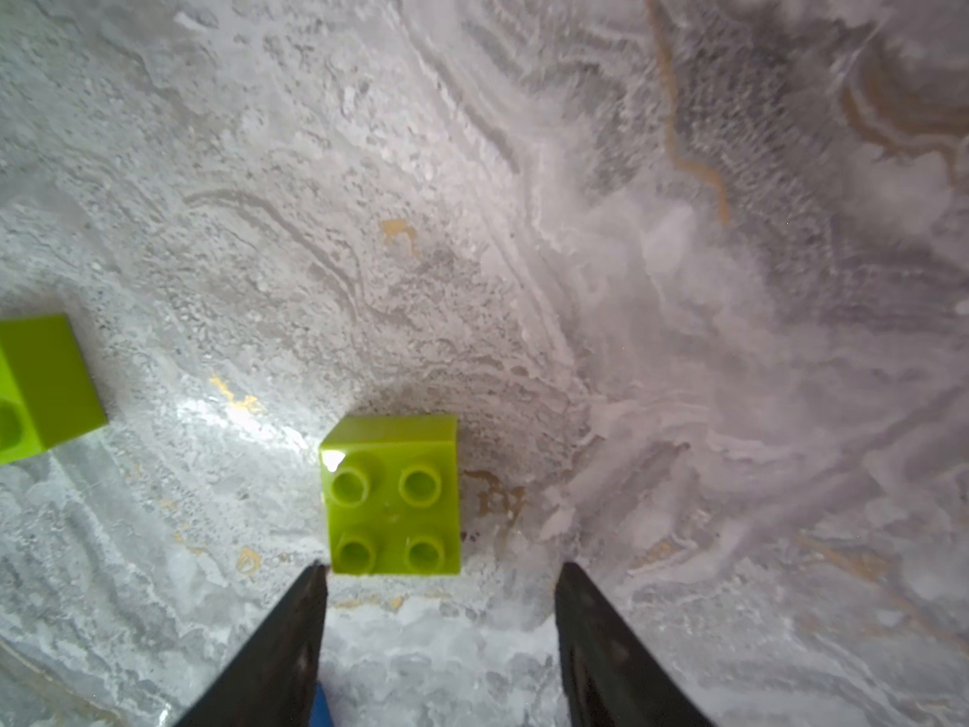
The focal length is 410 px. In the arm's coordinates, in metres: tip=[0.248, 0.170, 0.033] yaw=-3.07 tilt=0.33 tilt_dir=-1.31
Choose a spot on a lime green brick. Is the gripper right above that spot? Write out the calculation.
Lime green brick: pixel (391, 497)
Where the gripper would land: (438, 582)
Error right in the image: about -0.011 m
Error up in the image: about 0.020 m
Image right, in the arm's axes = (cos(yaw), sin(yaw)) = (cos(-3.07), sin(-3.07)) = (-0.997, -0.072)
Image up, in the arm's axes = (-sin(yaw), cos(yaw)) = (0.072, -0.997)
Move = error right * image right + error up * image up = -0.011 * (-0.997, -0.072) + 0.020 * (0.072, -0.997) = (0.012, -0.019) m
Target = tip + move = (0.248, 0.170) + (0.012, -0.019) = (0.260, 0.151) m
Length of the move = sqrt(0.012^2 + (-0.019)^2) = 0.022 m
Lined up (within 0.02 m)? 0.022 >= 0.02, so no
